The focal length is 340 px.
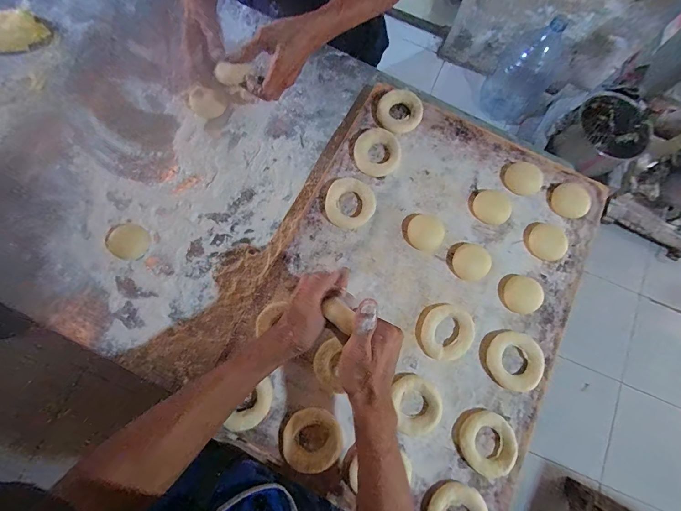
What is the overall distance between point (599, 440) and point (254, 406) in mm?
1538

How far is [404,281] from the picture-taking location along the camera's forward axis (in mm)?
505

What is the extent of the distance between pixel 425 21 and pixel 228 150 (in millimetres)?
1828

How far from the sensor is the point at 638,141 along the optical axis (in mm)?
1311

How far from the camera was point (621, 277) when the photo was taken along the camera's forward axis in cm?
156.0

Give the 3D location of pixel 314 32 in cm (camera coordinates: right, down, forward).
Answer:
(-3.6, -31.1, 47.5)

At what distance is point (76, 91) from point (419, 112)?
0.590m

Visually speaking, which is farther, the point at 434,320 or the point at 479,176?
the point at 479,176

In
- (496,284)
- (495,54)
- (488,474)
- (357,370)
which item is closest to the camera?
(357,370)

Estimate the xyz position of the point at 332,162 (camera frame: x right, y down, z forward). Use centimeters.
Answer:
(-1.2, -15.0, 54.8)

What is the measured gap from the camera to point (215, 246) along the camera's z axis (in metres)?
0.530

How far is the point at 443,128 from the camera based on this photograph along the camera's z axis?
0.577 metres

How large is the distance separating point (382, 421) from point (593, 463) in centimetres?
151.4

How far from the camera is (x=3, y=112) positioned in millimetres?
566

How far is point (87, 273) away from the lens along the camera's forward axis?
1.665 feet

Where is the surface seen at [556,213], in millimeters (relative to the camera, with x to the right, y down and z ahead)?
(350, -68, 551)

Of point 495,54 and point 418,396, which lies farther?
point 495,54

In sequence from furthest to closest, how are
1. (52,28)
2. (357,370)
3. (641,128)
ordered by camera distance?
(641,128), (52,28), (357,370)

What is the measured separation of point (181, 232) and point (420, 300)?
37.9 cm

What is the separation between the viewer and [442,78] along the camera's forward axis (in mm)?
1743

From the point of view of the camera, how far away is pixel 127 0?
2.066 feet

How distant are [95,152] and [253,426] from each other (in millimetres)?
497
